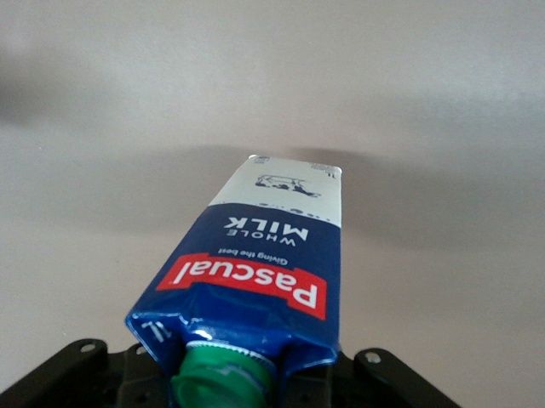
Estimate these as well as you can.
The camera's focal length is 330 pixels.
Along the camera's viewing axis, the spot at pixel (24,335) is 19 inches out.
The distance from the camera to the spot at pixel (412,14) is 12 inches.
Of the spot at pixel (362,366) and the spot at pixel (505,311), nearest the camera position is the spot at pixel (362,366).
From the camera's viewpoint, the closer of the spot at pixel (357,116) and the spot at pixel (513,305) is the spot at pixel (357,116).
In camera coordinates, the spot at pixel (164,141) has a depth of 14 inches.
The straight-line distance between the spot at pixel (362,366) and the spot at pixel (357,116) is 11 inches.
